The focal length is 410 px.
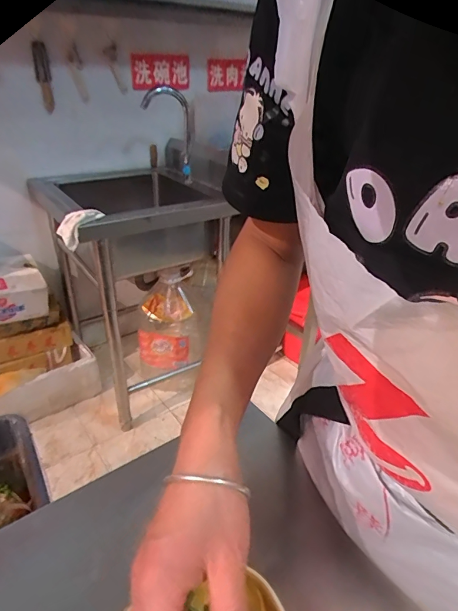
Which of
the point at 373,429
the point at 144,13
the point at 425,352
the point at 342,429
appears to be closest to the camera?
the point at 425,352

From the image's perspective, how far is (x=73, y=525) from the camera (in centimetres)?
37.7

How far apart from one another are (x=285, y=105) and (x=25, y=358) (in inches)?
56.51

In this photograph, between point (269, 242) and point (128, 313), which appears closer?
point (269, 242)

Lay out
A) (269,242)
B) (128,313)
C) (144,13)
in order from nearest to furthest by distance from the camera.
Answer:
(269,242) < (144,13) < (128,313)

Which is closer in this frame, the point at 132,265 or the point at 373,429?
the point at 373,429

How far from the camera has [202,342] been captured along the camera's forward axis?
5.182ft

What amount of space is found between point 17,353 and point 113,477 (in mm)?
1178

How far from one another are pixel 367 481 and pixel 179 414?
129.3cm

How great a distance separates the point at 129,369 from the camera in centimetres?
168.6

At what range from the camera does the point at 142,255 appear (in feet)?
4.190

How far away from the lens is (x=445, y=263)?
0.170m

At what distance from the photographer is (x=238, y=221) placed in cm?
137.3

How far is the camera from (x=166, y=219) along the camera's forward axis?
4.341 ft

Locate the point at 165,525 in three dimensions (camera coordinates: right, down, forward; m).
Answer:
(-0.034, 0.117, 0.220)

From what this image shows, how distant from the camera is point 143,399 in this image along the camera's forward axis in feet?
5.013

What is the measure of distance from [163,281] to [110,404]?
51.3cm

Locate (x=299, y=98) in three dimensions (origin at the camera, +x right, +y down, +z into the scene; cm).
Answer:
(3.5, -10.3, 20.6)

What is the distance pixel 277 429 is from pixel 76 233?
798 mm

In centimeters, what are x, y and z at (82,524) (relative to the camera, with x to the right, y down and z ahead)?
(-13.5, 20.1, 37.9)

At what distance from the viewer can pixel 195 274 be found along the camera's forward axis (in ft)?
5.288

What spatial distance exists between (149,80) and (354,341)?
64.57 inches

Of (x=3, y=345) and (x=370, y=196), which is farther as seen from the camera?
(x=3, y=345)
